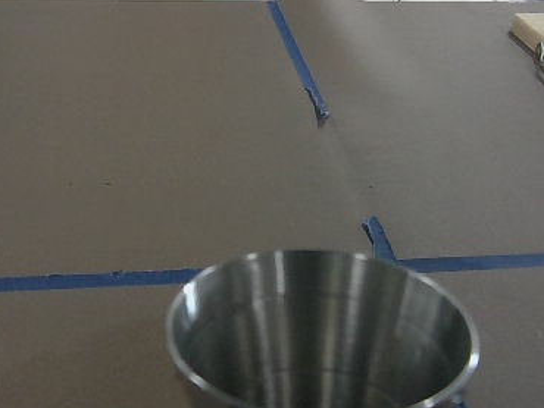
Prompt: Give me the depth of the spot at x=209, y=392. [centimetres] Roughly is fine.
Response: 18 centimetres.

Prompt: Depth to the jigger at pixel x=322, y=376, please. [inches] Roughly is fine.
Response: 9 inches.

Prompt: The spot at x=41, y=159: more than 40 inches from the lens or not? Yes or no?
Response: No.

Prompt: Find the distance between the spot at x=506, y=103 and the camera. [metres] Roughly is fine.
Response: 0.51 metres.

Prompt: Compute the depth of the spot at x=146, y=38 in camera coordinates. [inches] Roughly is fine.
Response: 22 inches.

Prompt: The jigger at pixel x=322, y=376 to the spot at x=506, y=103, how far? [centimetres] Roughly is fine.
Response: 35 centimetres.

